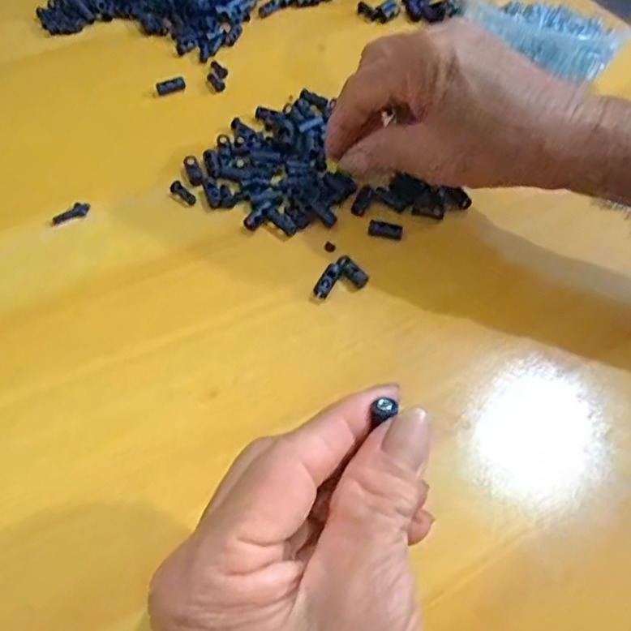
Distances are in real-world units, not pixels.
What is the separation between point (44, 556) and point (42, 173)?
21.2 centimetres

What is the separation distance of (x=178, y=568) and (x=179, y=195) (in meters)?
0.227

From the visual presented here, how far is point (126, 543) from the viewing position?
9.07 inches

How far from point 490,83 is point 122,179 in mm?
204

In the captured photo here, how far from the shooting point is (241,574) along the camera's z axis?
0.490 feet

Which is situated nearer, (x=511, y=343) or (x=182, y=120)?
(x=511, y=343)

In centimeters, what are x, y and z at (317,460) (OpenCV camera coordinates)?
(0.1, 4.1, 16.8)

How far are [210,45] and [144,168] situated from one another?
0.125m

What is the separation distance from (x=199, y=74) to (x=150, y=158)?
87mm

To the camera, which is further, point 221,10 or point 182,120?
point 221,10

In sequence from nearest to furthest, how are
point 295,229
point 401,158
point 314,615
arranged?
point 314,615 → point 401,158 → point 295,229

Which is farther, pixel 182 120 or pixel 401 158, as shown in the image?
pixel 182 120

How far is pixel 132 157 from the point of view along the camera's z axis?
0.347 metres

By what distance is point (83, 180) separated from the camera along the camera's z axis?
1.095ft

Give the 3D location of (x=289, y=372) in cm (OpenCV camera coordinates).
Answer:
(-1.2, 2.7, 27.8)

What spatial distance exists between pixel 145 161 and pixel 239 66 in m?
0.109

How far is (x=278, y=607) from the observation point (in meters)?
0.149

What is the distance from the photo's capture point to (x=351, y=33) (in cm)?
43.3

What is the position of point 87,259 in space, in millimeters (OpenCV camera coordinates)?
(-118, -29, 305)

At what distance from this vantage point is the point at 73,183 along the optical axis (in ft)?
1.088

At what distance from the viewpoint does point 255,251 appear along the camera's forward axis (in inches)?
12.34

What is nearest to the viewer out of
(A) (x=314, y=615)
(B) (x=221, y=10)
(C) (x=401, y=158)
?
(A) (x=314, y=615)

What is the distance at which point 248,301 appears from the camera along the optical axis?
29.8 centimetres
